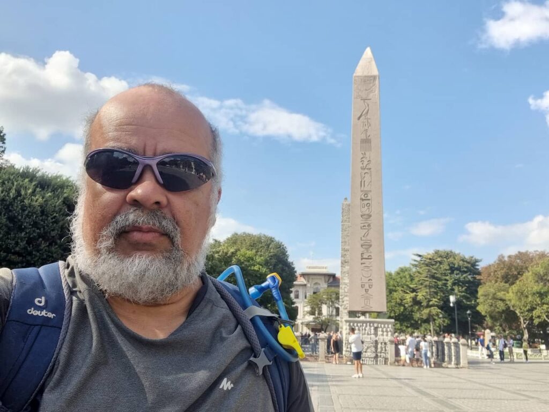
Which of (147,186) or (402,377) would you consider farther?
(402,377)

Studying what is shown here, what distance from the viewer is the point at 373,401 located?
892cm

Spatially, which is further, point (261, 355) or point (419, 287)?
point (419, 287)

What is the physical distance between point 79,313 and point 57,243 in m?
10.3

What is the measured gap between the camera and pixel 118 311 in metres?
1.23

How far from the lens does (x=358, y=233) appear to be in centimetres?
1709

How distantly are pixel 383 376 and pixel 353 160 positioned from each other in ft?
27.0

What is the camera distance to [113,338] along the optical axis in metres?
1.12

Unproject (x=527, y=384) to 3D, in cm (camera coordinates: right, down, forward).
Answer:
(793, 559, 1379)

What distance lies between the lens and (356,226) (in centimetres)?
1719

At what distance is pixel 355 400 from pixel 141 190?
8.96 meters

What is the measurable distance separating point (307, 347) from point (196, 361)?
29221mm

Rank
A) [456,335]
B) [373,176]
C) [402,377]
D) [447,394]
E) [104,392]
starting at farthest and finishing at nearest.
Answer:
[456,335] > [373,176] > [402,377] > [447,394] > [104,392]

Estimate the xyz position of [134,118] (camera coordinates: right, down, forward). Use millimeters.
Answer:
(-413, -259, 1300)

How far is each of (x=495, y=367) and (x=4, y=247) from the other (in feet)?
71.9

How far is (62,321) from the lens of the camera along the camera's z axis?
1047 millimetres

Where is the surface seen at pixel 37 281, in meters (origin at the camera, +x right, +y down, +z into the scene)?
(-0.58, 0.19, 1.08)

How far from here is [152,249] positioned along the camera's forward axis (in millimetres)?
1237

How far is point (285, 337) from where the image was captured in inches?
51.0

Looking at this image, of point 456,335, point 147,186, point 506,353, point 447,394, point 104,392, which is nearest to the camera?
point 104,392

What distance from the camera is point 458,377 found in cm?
1484

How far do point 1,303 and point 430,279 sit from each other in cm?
4806

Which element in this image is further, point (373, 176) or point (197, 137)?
point (373, 176)
